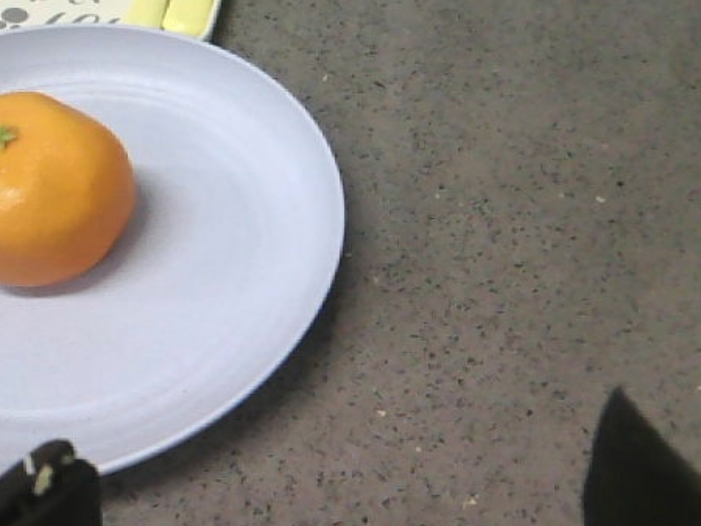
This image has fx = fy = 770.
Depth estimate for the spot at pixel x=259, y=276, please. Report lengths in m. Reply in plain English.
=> The spot at pixel x=259, y=276 is at a depth of 0.308 m.
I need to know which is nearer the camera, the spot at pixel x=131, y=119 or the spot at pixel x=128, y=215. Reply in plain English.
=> The spot at pixel x=131, y=119 and the spot at pixel x=128, y=215 differ in depth, and the closer of them is the spot at pixel x=128, y=215.
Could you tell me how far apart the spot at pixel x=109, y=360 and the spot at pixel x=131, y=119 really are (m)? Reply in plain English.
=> The vector from the spot at pixel x=109, y=360 to the spot at pixel x=131, y=119 has a length of 0.127 m.
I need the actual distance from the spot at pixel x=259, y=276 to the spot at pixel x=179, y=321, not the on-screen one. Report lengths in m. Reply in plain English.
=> In the real scene, the spot at pixel x=259, y=276 and the spot at pixel x=179, y=321 are separated by 0.036 m, point to point.
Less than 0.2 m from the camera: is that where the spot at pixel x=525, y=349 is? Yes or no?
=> No.
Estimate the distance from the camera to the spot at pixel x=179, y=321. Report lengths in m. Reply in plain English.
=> The depth at the spot at pixel x=179, y=321 is 0.298 m.
